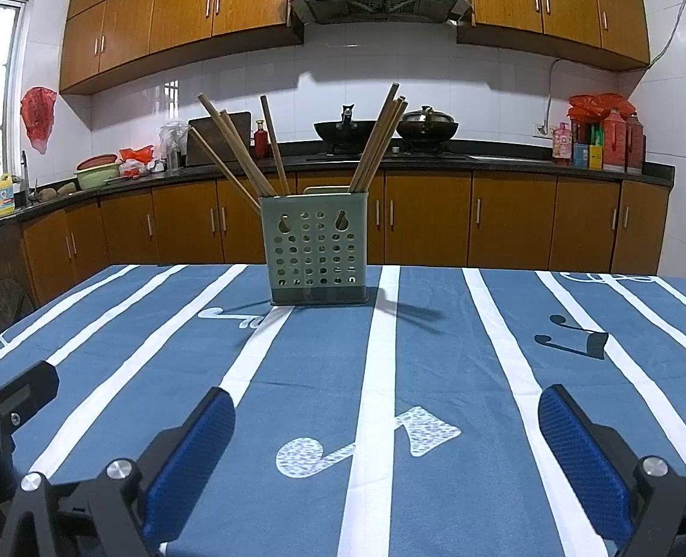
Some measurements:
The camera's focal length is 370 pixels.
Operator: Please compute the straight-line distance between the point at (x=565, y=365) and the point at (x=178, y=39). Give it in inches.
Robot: 84
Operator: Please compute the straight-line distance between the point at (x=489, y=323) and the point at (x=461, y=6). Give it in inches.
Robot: 71
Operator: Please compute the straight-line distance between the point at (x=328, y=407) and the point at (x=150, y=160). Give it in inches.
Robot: 91
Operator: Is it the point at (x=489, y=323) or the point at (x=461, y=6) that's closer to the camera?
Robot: point at (x=489, y=323)
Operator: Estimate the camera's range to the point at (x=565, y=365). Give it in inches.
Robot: 12
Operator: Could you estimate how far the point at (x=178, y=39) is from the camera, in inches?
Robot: 60
